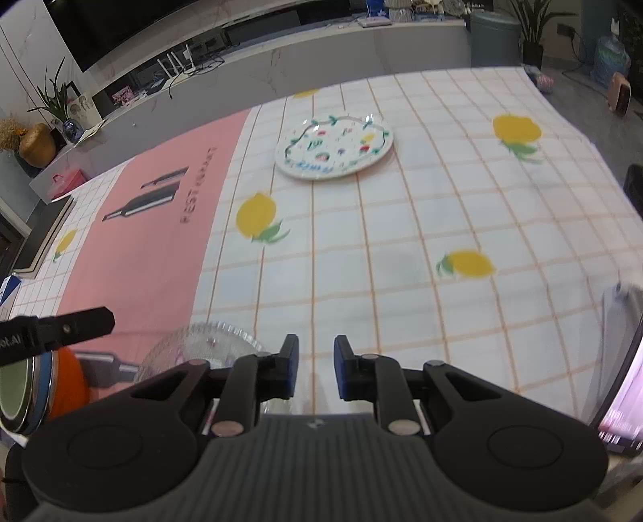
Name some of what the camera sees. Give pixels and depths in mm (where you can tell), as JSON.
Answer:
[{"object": "glass plate", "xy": [201, 347]}, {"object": "painted plate", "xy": [334, 147], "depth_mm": 345}]

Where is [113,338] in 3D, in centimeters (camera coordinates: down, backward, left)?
(7.7, -27.7, 22.9)

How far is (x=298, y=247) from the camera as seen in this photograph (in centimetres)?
28.1

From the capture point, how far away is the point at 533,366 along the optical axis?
0.561ft

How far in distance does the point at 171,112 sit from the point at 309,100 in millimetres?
1295

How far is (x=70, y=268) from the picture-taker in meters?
0.38

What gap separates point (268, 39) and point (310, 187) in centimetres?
150.7

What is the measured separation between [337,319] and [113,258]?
0.33 meters

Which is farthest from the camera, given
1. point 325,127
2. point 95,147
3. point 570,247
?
point 95,147

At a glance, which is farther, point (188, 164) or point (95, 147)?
point (95, 147)

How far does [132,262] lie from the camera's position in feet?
1.10

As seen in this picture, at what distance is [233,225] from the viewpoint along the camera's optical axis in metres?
0.32

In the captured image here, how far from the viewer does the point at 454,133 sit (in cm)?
32.3

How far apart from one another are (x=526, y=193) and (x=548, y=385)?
195 mm

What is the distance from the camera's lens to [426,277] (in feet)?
0.77

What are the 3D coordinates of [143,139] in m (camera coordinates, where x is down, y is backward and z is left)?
(-0.772, -1.432, 1.018)

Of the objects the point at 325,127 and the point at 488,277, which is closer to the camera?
the point at 488,277

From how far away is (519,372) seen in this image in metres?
0.17
